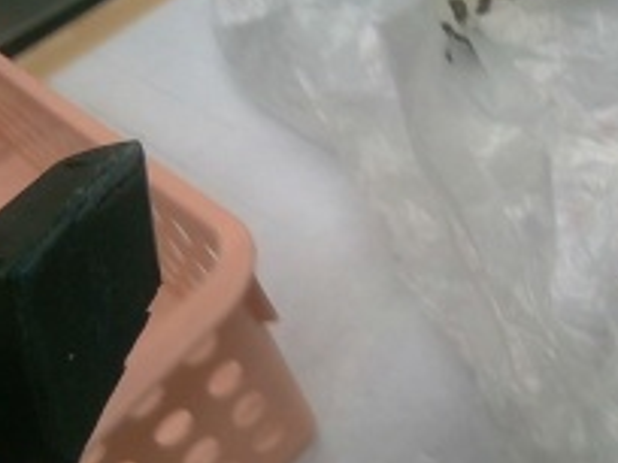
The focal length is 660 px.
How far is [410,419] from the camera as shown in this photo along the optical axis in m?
0.188

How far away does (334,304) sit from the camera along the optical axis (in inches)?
8.85

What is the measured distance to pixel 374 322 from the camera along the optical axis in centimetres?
21.5

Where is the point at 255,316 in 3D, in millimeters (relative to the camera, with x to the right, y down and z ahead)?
(-11, 19, 146)

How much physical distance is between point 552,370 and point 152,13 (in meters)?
0.345

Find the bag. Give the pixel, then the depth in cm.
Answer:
(568,116), 25.0 cm

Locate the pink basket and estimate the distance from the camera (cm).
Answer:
[189,316], 12.9 cm

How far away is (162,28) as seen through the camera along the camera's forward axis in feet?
1.329

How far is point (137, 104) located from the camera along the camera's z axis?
35.1 cm

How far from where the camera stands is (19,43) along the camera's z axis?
1623 mm

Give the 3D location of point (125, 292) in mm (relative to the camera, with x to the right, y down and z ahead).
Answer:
(-26, 9, 95)

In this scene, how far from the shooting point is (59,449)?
3.02 inches

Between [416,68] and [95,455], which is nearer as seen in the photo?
[95,455]

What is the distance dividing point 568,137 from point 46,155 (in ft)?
0.671

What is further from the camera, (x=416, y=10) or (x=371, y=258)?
(x=416, y=10)

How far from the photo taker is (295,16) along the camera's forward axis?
14.37 inches

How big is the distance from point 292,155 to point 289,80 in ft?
0.191

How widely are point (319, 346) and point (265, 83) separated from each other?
0.162 metres

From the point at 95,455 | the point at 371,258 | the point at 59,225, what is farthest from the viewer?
the point at 371,258
